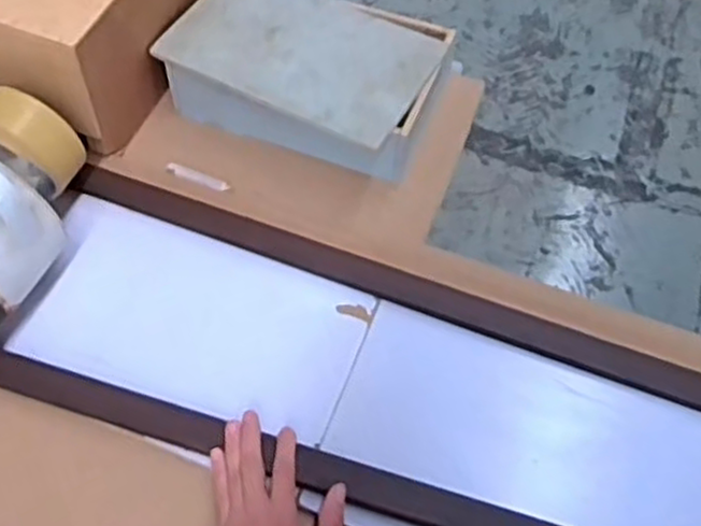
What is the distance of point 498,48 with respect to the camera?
7.415 feet

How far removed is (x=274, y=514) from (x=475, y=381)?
0.705ft

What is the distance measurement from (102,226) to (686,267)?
158.0 centimetres

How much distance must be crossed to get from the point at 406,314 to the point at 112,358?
0.283 meters

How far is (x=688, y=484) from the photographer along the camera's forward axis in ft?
2.236

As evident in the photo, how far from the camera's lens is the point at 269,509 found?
62.7 cm

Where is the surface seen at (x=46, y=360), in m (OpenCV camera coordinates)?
(-0.284, 0.090, 0.715)

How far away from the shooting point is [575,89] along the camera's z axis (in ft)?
7.254

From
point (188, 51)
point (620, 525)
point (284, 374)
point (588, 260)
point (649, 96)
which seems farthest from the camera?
point (649, 96)

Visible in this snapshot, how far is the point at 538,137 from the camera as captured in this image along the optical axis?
209.5 centimetres

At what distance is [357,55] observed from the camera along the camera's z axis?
820 mm

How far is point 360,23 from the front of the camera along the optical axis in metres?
0.862

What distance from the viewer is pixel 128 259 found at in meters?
0.781

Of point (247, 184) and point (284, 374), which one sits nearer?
point (284, 374)

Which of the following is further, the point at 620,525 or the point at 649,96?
the point at 649,96

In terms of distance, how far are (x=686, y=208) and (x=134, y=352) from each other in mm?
1720

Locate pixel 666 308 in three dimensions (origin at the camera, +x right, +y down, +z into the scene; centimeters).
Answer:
(74.1, 10.1, 187.5)

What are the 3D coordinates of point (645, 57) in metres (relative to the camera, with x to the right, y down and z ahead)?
(0.869, -0.612, 2.284)

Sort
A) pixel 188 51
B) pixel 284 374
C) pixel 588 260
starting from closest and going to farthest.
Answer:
1. pixel 284 374
2. pixel 188 51
3. pixel 588 260

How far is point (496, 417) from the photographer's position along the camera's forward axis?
700 mm

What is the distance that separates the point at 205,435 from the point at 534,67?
72.98 inches

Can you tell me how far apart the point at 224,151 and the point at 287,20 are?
0.165 m

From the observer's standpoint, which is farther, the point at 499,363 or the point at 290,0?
the point at 290,0
